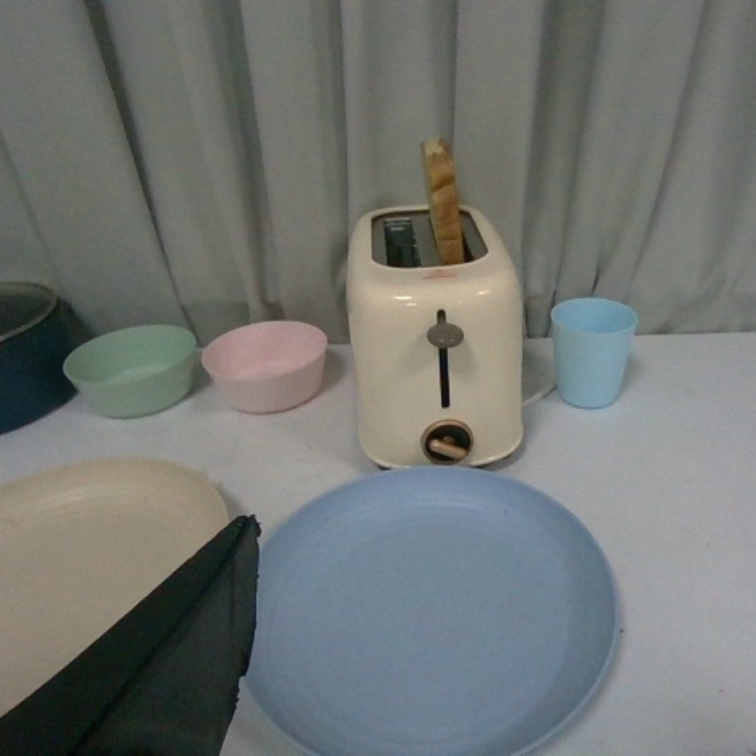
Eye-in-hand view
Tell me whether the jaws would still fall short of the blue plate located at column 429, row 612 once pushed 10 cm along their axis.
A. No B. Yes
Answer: B
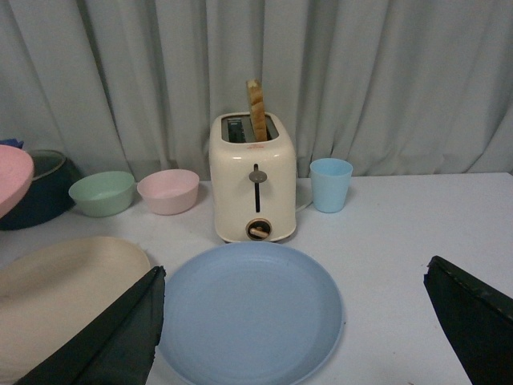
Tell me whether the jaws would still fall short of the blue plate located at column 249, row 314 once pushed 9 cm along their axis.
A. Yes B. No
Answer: A
